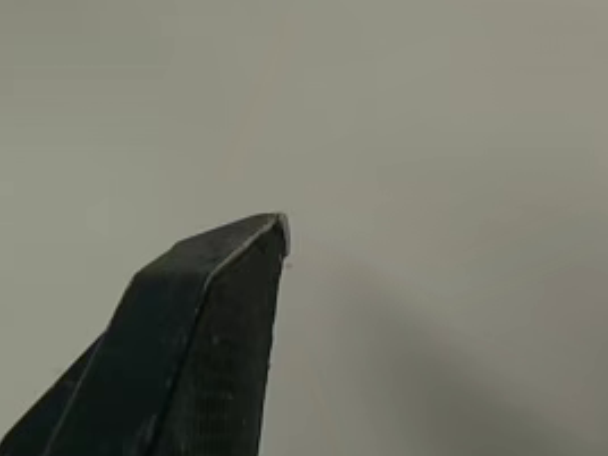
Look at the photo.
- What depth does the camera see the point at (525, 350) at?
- 5.5 in
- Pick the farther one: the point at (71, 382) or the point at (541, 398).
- the point at (541, 398)
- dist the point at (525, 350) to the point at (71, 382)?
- 3.3 in
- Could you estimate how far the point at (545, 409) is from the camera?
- 5.3 in
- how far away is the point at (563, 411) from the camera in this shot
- 5.3 in
